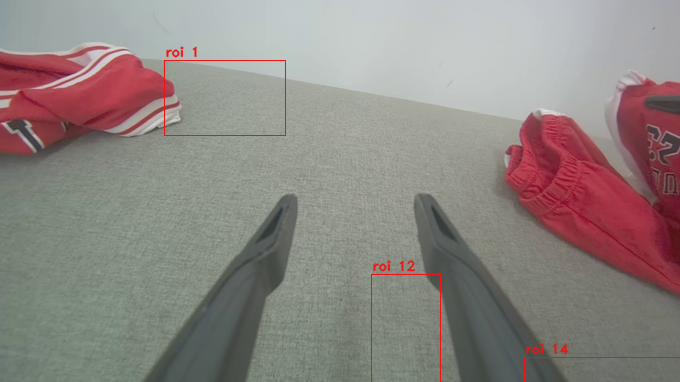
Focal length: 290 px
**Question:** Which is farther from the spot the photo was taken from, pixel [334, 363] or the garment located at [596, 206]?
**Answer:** The garment located at [596, 206].

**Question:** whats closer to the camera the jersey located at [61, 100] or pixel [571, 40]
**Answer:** The jersey located at [61, 100].

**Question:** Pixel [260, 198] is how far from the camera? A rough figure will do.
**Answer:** About 0.22m.

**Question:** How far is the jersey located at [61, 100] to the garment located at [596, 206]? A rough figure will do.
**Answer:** About 0.42m.

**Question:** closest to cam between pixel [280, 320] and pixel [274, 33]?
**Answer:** Pixel [280, 320].

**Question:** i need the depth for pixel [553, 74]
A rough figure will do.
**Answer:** About 0.60m.

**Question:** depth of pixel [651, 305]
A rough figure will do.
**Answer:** About 0.20m.

